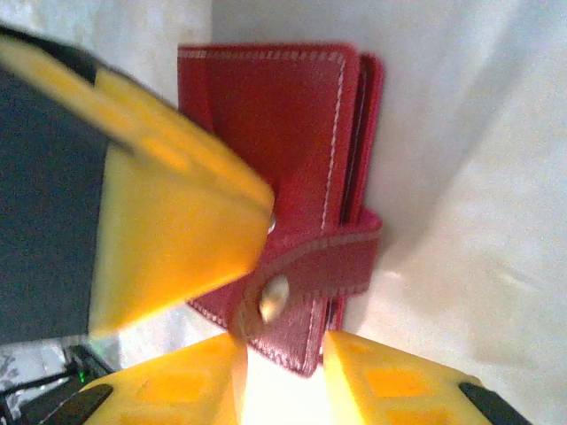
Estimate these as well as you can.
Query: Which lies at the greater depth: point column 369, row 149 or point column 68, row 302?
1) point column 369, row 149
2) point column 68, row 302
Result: 1)
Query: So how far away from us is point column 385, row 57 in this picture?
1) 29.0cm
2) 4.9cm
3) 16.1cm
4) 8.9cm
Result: 4)
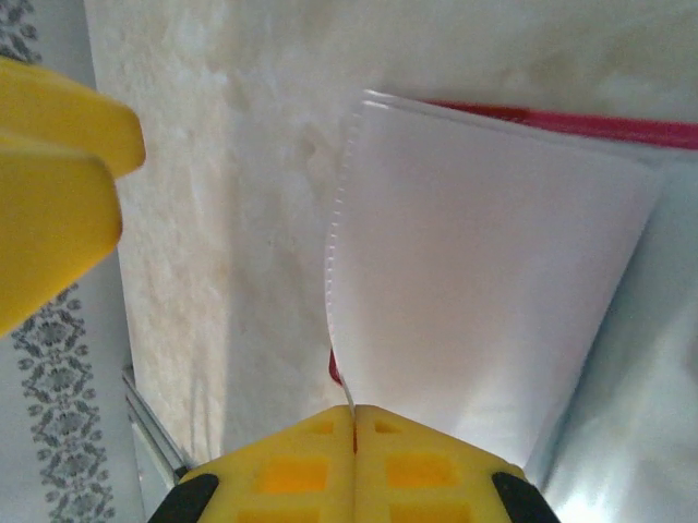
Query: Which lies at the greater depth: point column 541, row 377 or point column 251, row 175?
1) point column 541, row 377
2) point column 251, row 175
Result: 2)
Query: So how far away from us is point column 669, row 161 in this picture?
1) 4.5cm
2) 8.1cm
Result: 2)
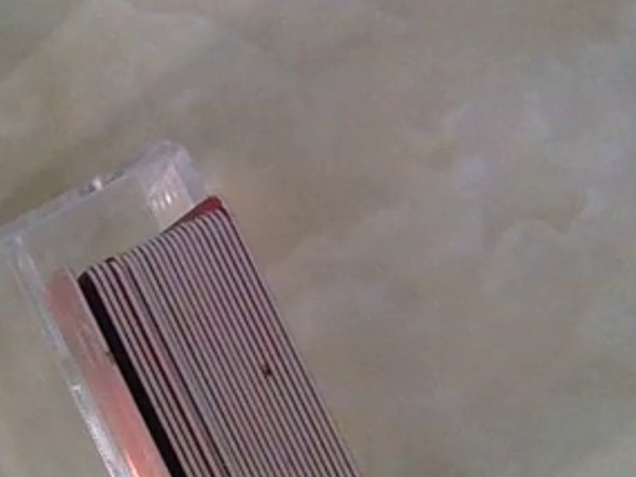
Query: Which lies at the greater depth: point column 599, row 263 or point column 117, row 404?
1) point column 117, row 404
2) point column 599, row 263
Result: 2)
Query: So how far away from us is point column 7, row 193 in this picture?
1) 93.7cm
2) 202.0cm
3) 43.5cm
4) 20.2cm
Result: 4)
